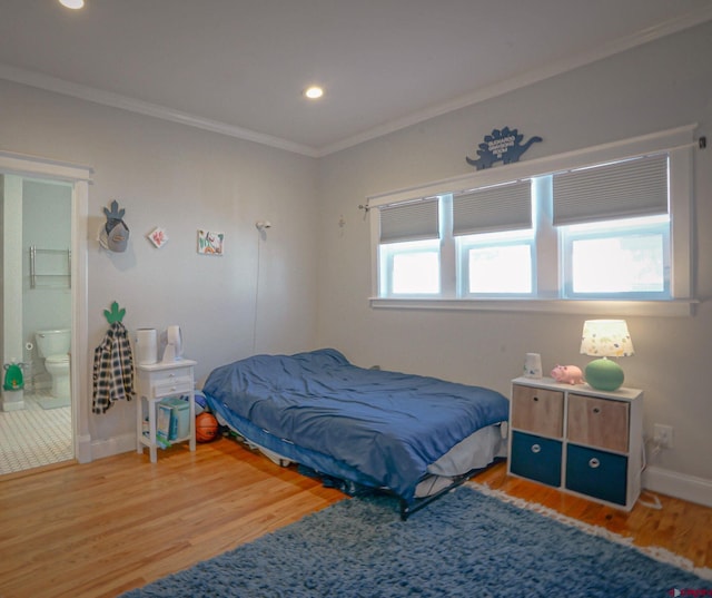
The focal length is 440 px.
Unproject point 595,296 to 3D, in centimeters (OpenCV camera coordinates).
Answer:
(153, -1, 284)

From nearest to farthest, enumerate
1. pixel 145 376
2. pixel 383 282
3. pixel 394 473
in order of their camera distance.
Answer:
pixel 394 473 → pixel 145 376 → pixel 383 282

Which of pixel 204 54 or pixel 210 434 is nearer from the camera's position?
pixel 204 54

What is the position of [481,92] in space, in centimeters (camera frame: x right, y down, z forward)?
(91, -150, 322)

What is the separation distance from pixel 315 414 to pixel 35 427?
290 cm

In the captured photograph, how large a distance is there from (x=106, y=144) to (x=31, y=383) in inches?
132

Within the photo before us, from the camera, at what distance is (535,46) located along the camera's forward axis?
8.68 feet

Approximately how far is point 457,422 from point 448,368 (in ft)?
3.20

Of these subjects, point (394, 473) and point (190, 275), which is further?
point (190, 275)

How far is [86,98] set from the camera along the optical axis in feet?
10.3

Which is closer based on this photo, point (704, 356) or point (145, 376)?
point (704, 356)

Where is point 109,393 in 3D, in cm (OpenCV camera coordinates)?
(-176, 68, 316)

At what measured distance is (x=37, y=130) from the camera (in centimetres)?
296

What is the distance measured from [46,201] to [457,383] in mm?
5048

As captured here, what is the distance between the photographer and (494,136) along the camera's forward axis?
3.20 meters

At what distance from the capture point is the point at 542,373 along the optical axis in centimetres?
293

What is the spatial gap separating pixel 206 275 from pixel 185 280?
19 centimetres

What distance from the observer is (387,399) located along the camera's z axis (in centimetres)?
294

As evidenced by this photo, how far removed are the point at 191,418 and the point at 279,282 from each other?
1.53 m

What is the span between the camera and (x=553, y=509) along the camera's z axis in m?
2.37

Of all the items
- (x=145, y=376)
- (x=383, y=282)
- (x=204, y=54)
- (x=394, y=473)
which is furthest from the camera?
(x=383, y=282)

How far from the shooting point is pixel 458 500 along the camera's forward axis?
2461mm

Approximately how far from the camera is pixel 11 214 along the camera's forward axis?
4.75 meters
